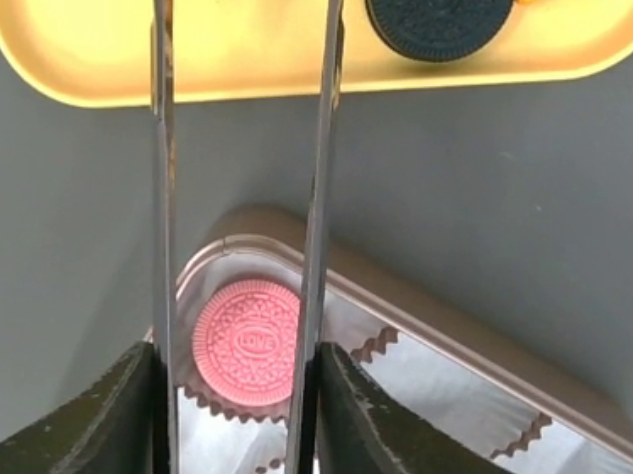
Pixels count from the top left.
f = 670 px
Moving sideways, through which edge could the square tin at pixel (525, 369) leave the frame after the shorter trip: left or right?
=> right
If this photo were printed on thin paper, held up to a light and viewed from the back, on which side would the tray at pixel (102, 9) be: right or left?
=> right
